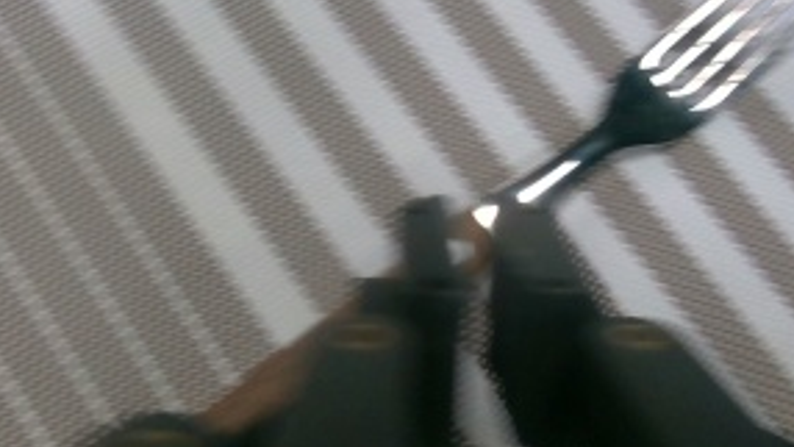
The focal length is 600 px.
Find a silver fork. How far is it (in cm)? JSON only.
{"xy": [720, 48], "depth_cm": 15.4}
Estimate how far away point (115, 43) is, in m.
0.141
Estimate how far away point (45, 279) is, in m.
0.128
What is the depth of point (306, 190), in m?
0.137
